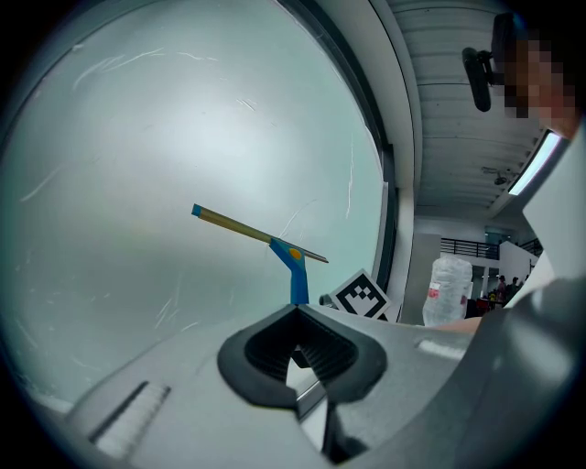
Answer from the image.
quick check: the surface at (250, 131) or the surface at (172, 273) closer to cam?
surface at (172, 273)
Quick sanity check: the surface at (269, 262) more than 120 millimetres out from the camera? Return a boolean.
true
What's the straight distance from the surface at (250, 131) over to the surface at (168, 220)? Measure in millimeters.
179
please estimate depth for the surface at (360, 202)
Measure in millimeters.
617
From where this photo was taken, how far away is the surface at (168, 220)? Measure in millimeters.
127
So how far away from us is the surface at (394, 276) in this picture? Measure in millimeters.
1654
